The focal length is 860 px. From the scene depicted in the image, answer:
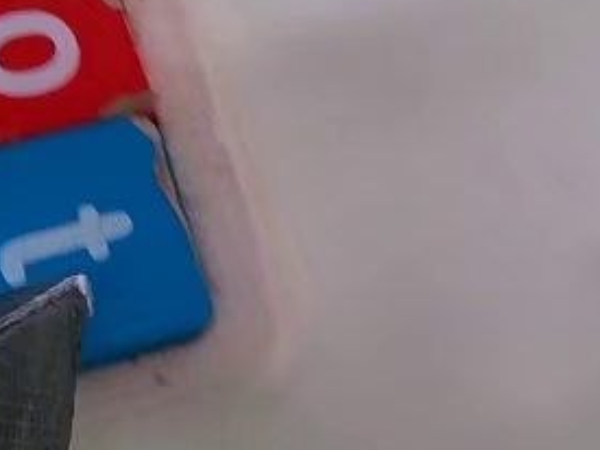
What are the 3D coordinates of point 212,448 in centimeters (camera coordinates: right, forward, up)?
(-1.1, 11.0, -2.9)

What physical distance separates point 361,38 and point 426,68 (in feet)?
0.038

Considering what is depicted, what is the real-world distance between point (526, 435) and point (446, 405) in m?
0.011

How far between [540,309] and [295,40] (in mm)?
56

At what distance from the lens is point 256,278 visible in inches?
4.71

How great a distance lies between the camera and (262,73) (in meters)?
0.134

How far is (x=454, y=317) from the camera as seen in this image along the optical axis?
0.120m

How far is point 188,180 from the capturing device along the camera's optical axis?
0.123 m

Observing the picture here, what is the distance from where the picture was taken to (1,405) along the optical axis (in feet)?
0.241

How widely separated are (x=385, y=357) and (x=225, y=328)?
0.072 ft

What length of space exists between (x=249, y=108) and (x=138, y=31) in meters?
0.020

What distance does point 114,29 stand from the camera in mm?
126

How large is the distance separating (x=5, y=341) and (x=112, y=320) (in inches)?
1.37

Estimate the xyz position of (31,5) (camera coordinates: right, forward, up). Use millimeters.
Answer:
(-39, 126, 32)

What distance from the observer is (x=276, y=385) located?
114 millimetres

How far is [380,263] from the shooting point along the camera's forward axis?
0.403ft

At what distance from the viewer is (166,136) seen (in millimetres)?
125

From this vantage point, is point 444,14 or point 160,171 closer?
point 160,171

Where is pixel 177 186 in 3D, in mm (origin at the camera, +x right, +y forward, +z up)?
(-17, 122, 5)
